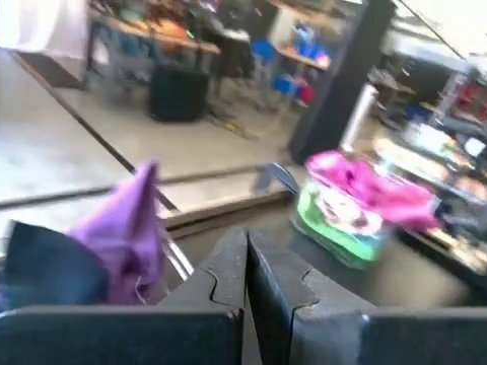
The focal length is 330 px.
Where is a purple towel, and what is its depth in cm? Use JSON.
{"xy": [120, 231], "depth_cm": 26.4}
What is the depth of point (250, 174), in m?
3.075
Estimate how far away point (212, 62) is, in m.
4.188
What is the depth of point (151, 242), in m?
0.270
